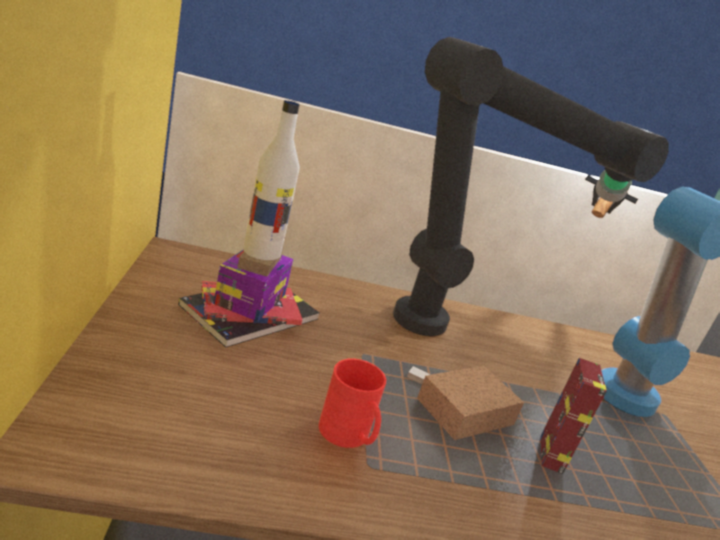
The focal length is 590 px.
How far off is the spot at pixel (x=178, y=100) from whoever took this picture? A rough figure will do.
about 143cm
Please report the distance between the lens and the box seen at (x=571, y=415). A rough figure will do.
about 97cm
depth from camera for the mug seen at (x=352, y=404)
A rough figure will do.
about 91cm
What is the depth value of the bottle seen at (x=274, y=190)? A rough figure will do.
about 109cm
